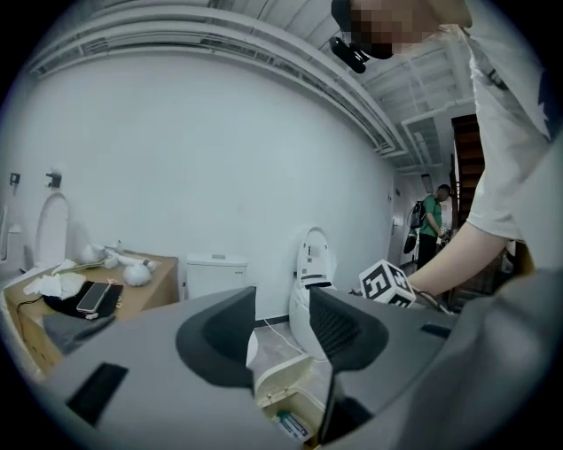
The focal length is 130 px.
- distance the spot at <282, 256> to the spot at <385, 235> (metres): 2.1
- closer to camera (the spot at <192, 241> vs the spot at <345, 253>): spot at <192, 241>
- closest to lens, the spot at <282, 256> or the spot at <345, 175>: spot at <282, 256>
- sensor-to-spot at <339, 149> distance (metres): 1.4
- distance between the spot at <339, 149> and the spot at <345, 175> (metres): 0.3
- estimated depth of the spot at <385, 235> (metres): 2.1
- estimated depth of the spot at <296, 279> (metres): 1.1
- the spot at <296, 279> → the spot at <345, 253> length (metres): 0.8
